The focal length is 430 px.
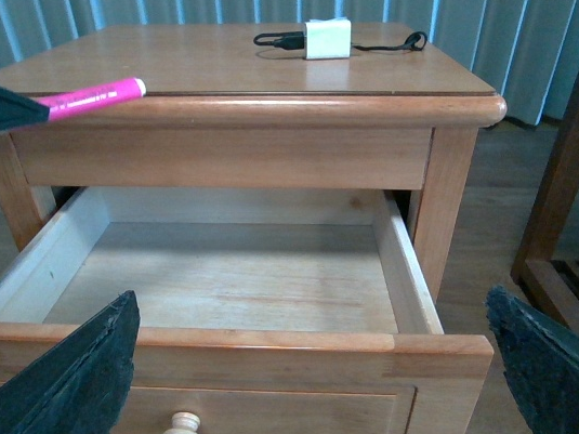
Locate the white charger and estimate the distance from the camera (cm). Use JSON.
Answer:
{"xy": [328, 38], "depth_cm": 44.8}

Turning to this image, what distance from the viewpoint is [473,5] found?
4.722 ft

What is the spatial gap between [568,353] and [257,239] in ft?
1.481

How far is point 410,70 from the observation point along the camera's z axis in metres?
0.412

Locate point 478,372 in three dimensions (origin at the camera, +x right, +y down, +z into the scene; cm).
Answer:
(10.9, 9.0, 25.3)

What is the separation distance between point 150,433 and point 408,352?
187 mm

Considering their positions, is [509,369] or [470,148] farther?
[470,148]

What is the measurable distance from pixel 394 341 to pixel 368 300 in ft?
0.594

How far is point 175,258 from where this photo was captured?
49.1 cm

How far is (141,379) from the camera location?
26.8 cm

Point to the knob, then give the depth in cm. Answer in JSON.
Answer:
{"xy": [182, 433], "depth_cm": 27.1}

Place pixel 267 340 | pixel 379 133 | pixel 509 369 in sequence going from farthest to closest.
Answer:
pixel 379 133 > pixel 267 340 > pixel 509 369

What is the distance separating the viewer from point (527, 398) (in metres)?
0.088

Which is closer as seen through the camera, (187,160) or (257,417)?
(257,417)

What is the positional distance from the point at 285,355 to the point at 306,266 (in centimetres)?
22.9

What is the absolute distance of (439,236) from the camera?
0.426m

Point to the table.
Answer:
[195,60]

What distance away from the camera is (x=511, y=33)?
4.837 feet

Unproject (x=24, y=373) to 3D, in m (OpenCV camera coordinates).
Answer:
(-0.045, 0.027, 0.072)

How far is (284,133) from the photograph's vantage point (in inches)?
14.51

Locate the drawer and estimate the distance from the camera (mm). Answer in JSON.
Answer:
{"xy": [34, 266], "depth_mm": 384}
